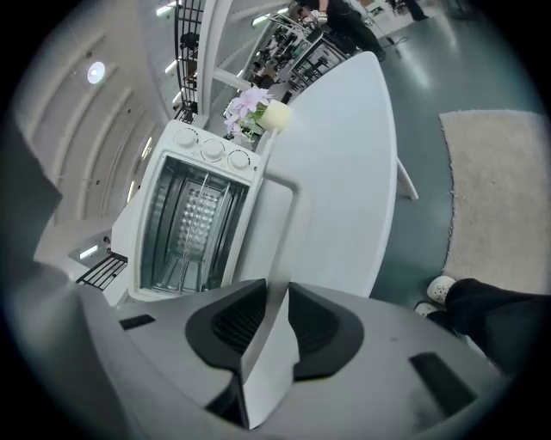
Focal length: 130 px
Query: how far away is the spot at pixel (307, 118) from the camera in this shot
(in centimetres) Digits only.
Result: 27
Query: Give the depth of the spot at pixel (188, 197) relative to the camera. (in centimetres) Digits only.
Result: 44
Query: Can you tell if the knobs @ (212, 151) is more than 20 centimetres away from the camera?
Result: Yes
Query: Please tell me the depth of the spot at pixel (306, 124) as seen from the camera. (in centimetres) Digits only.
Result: 27
